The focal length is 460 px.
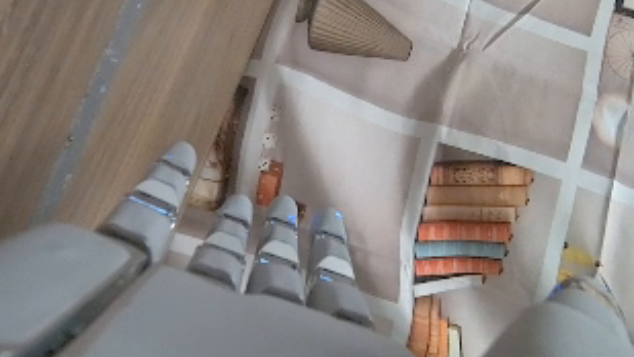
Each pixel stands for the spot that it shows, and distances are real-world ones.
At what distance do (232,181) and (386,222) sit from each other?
0.173m

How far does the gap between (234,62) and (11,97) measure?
0.954 feet

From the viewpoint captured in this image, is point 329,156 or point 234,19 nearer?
point 234,19

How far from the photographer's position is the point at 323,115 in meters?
0.499

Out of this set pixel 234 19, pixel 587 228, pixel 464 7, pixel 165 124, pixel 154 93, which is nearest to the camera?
pixel 154 93

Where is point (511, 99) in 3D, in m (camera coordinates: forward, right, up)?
(0.503, 0.216, 0.080)

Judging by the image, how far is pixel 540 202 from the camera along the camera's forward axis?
0.482 meters

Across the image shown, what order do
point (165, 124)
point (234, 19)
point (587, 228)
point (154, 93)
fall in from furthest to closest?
point (587, 228) → point (234, 19) → point (165, 124) → point (154, 93)

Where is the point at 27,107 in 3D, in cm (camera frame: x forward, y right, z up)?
(18.3, -11.4, 2.6)

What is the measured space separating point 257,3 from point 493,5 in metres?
0.274

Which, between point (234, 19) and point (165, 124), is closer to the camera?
point (165, 124)

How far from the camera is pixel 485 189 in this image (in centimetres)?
49.1

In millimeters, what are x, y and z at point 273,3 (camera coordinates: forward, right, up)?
(499, -46, 175)

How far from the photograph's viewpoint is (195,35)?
0.327 meters

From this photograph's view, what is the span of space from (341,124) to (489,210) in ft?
0.598

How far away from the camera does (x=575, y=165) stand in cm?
48.5

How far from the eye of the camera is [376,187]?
0.505 meters

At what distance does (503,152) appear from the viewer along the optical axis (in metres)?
0.491

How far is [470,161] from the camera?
49.5 centimetres

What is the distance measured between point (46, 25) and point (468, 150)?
41.9 cm

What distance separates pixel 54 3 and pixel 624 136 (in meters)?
0.537

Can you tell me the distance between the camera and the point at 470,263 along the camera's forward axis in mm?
503

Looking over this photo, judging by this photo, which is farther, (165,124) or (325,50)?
(325,50)
